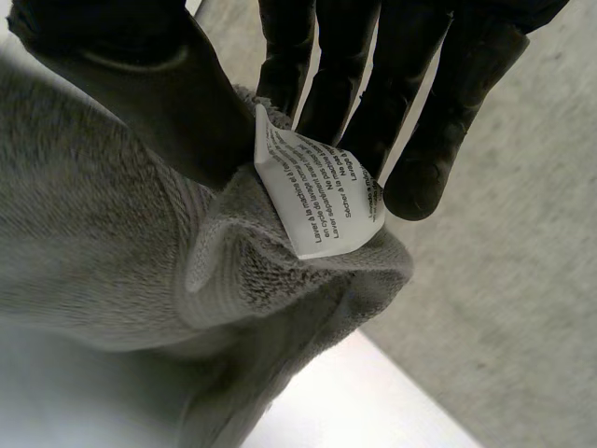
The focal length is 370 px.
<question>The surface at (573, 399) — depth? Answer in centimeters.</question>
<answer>Approximately 56.4 cm.</answer>
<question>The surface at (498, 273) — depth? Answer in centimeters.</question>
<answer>Approximately 61.3 cm.</answer>
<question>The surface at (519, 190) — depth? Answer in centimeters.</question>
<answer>Approximately 59.9 cm.</answer>
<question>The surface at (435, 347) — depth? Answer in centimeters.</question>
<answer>Approximately 66.0 cm.</answer>
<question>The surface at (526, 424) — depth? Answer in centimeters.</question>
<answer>Approximately 59.3 cm.</answer>
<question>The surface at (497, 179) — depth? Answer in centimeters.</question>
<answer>Approximately 61.4 cm.</answer>
